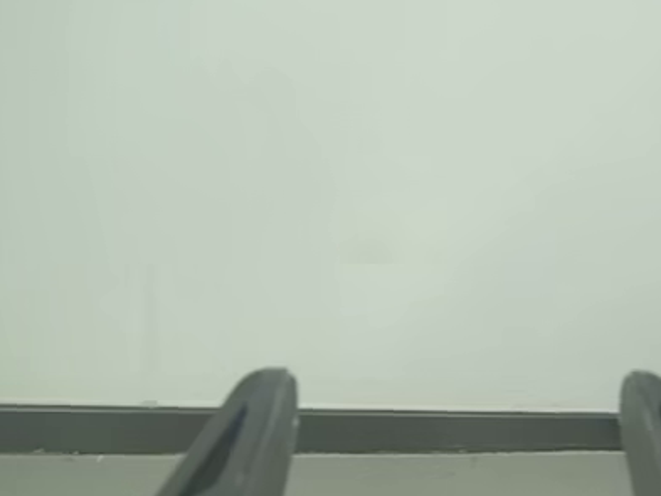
(1) Checking: how far is the surface at (234, 19) from my camera right now? Round it. Reply in plain English.
Solution: The camera is 0.50 m from the surface at (234, 19).
(2) Checking: how far is the surface at (337, 443) from my camera right now? Round it. Reply in plain English.
Solution: The camera is 0.71 m from the surface at (337, 443).
(3) Checking: how far is the surface at (589, 31) from my camera right now? Round it. Reply in plain English.
Solution: The camera is 0.52 m from the surface at (589, 31).
(4) Checking: how far is the surface at (483, 68) from my camera right now? Round it. Reply in plain English.
Solution: The camera is 0.53 m from the surface at (483, 68).
(5) Checking: how far is the surface at (444, 103) from my camera right now? Round it. Reply in plain English.
Solution: The camera is 0.54 m from the surface at (444, 103).
(6) Checking: how far is the surface at (577, 58) from my camera right now? Round it. Reply in plain English.
Solution: The camera is 0.53 m from the surface at (577, 58).
(7) how far is the surface at (227, 17) from the surface at (444, 103) in real life
Round it. Reply in plain English.
Solution: Approximately 0.14 m.
